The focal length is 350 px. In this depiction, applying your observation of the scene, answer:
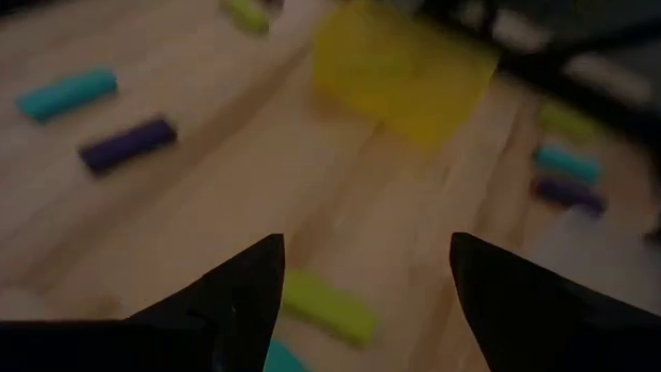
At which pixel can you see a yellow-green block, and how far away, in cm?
[328,306], 25.1 cm

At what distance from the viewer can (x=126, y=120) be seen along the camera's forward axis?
1.054 feet

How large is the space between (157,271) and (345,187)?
171 mm

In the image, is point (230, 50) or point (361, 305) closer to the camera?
point (361, 305)

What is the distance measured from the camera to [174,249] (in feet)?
0.862

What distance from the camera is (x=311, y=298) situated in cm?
25.2

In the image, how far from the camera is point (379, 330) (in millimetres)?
259

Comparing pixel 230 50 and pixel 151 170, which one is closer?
pixel 151 170

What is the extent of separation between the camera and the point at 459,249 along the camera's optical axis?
0.098 metres

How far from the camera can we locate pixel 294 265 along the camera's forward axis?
0.274 m

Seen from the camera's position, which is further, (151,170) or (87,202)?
(151,170)

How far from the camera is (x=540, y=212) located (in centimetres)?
36.0

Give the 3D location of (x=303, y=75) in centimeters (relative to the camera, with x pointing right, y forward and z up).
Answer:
(-3.2, 40.6, 12.9)

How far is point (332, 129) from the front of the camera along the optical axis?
0.367 meters

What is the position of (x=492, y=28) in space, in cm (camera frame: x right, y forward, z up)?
(24.5, 51.5, 23.9)

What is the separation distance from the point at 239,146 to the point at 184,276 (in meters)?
0.132

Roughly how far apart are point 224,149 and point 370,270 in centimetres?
17.3

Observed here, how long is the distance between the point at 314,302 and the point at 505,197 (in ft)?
0.784
